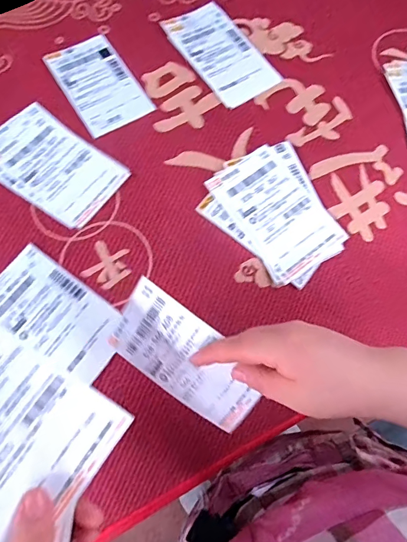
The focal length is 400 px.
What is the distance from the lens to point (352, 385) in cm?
26.2

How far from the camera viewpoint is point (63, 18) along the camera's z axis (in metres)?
0.478

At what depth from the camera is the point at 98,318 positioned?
0.359m

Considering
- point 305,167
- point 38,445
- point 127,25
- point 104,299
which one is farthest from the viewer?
point 127,25

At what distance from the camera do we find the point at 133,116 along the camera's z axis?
43.4 cm

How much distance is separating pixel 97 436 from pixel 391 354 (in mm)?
211

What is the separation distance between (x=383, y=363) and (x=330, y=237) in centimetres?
15.1

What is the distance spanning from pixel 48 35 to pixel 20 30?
1.29 inches

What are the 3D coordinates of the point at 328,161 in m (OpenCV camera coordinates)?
(0.133, -0.116, 0.420)

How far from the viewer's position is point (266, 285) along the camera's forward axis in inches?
15.10

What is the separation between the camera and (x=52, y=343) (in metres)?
0.349

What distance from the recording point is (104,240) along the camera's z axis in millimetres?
384

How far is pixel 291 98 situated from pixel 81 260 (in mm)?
294

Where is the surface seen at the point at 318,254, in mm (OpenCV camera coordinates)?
(113, -16, 390)

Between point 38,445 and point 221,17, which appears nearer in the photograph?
point 38,445

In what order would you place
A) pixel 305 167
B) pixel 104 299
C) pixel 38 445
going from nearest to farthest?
pixel 38 445, pixel 104 299, pixel 305 167

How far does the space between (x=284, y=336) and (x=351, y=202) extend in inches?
8.04

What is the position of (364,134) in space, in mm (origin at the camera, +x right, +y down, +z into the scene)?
(176, -150, 433)

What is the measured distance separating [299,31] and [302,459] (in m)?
0.497

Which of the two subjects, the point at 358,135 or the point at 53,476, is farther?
the point at 358,135

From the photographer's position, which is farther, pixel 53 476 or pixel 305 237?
pixel 305 237

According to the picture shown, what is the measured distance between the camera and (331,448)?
0.428 m

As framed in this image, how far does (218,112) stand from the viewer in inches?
17.33
